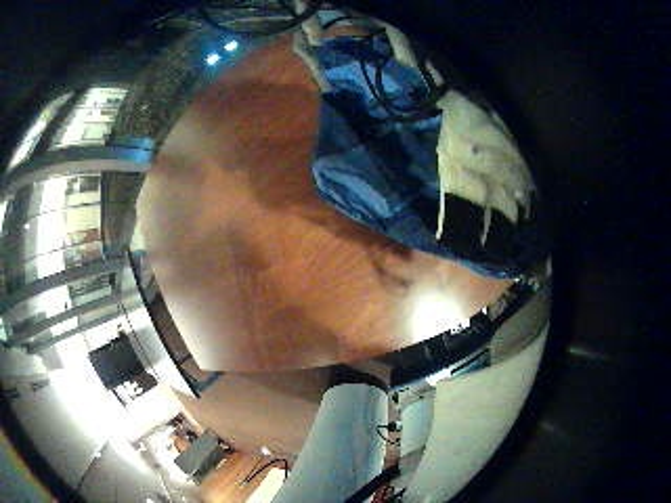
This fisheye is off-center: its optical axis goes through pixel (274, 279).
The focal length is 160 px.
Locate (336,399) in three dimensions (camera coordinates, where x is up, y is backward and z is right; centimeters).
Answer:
(-77.5, -80.5, 40.7)

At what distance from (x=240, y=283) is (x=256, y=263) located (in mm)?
49

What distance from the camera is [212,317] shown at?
0.306 m

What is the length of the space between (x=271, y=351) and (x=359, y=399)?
0.938m

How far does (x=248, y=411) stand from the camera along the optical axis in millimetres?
1712

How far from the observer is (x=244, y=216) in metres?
0.214

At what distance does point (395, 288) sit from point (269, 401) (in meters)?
1.860

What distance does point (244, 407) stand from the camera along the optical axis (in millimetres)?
1722

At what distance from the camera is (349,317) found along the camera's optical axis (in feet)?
0.584

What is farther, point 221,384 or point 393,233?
point 221,384

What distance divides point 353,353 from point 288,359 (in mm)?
104

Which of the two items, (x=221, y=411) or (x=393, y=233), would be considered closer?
(x=393, y=233)

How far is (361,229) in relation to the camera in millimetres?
150

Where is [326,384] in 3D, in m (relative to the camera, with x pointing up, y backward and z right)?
(-0.845, -1.065, 0.422)

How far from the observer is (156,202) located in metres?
0.330

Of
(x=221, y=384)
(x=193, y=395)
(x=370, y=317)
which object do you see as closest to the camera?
(x=370, y=317)

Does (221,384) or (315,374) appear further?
(221,384)

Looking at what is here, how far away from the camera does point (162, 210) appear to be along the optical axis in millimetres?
319

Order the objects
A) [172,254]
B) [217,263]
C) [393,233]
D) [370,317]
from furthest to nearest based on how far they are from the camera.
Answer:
[172,254] > [217,263] > [370,317] > [393,233]

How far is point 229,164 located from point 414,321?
33.1 cm

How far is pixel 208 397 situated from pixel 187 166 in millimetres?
3137

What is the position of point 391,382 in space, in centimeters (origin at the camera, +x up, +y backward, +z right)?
(-20.2, -22.1, 22.9)

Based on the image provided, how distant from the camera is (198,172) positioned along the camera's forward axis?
23.8 centimetres
